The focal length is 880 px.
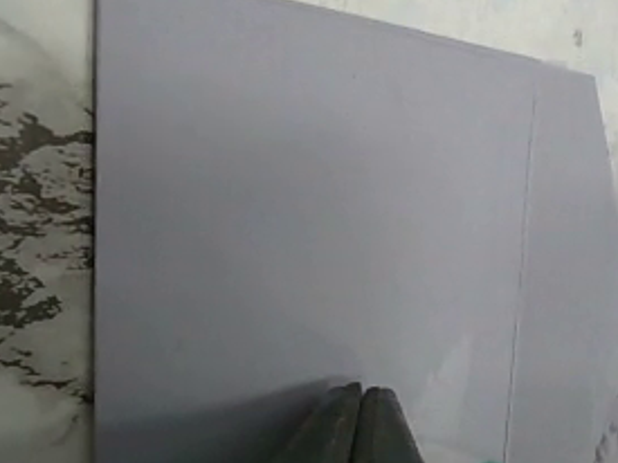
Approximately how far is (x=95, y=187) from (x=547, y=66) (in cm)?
11.9

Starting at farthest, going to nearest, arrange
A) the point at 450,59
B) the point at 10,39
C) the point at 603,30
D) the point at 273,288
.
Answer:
the point at 603,30 > the point at 450,59 > the point at 273,288 > the point at 10,39

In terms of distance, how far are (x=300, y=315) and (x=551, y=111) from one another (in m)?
0.090

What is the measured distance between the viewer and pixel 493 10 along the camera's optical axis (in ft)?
0.575

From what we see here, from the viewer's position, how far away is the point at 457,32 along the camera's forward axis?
0.549ft

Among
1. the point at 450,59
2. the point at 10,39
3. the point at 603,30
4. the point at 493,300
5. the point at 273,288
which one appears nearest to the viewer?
the point at 10,39

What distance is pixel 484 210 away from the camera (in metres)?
0.181

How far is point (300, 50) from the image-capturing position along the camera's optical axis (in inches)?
5.37

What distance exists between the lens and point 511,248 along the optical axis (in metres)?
0.191

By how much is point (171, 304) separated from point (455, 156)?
7.1 cm

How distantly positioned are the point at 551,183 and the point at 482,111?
3.7 cm

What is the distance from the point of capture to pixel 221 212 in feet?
0.419

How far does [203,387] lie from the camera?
0.128 metres

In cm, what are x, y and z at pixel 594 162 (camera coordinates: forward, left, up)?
(21.9, -7.2, 1.7)

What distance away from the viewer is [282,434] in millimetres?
142

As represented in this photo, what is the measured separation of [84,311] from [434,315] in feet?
0.258

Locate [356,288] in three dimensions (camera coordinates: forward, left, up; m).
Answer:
(0.152, -0.008, -0.010)

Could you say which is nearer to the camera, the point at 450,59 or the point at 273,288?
the point at 273,288

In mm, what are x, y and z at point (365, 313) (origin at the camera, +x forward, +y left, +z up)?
(155, -10, -14)

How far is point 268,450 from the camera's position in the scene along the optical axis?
0.140m

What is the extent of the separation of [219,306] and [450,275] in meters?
0.061

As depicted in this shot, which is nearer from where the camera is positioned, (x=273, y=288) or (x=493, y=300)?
(x=273, y=288)
